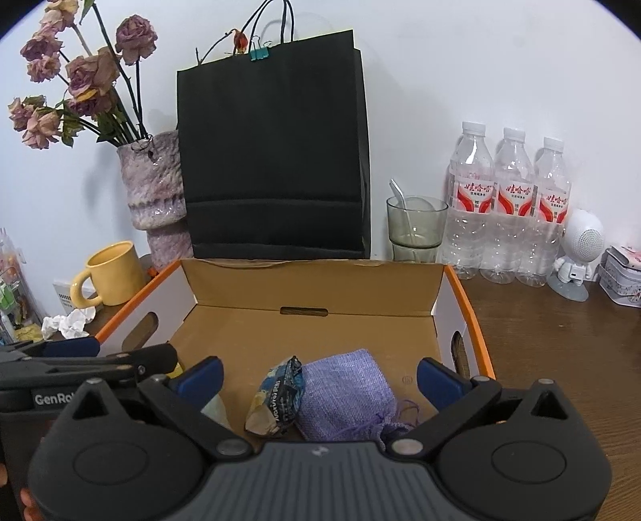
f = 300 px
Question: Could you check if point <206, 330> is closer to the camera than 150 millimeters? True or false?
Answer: false

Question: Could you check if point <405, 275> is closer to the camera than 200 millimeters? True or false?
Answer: false

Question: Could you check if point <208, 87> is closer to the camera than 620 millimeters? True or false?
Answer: true

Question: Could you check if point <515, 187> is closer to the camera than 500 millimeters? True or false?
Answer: true

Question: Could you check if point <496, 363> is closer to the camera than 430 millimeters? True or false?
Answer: true

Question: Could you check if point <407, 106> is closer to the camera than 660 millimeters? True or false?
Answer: true

